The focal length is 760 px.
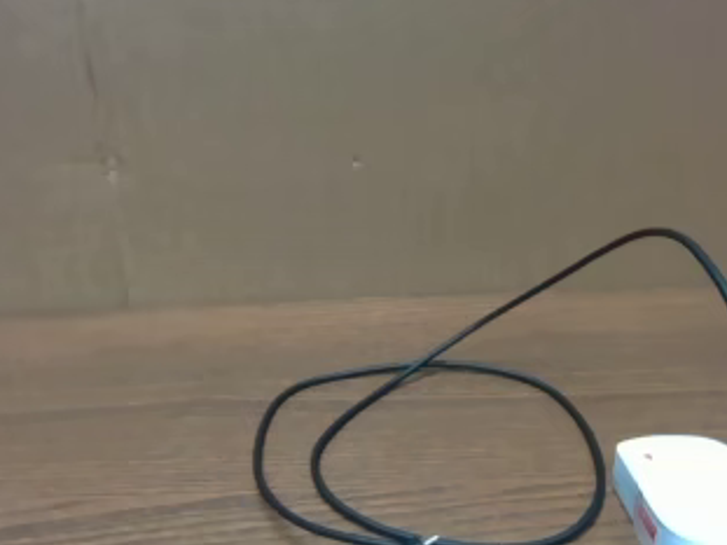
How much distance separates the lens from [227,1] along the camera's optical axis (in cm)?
56.0

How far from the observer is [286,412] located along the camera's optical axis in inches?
18.60

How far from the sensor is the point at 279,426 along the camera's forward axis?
45.8cm

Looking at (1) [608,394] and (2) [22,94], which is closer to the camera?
(1) [608,394]

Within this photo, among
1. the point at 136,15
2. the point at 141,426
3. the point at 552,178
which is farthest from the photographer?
the point at 552,178

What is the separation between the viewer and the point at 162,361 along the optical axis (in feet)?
1.790

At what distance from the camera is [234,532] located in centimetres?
36.9

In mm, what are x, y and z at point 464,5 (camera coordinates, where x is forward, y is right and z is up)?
(565, 72, 192)

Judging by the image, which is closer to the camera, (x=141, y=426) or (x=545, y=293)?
(x=141, y=426)

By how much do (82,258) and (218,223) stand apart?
118 millimetres

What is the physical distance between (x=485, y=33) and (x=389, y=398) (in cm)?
27.9

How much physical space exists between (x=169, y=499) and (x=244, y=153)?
29.5 cm

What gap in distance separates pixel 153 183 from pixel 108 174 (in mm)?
35

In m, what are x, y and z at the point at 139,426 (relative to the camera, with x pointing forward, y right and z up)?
(0.465, -0.140, -0.096)

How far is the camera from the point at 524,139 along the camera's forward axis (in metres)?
0.599

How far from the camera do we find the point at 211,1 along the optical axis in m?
0.560

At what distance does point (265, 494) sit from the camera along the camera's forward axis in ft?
1.285

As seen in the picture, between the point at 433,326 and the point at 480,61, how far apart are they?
0.200 meters

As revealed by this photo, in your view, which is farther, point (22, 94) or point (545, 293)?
point (545, 293)

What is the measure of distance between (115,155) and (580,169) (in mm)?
365

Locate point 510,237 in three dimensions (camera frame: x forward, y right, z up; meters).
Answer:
(0.626, 0.120, 0.028)

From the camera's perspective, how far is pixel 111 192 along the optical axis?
23.87 inches

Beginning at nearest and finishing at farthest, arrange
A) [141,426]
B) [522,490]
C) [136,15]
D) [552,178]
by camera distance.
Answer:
[522,490] < [141,426] < [136,15] < [552,178]
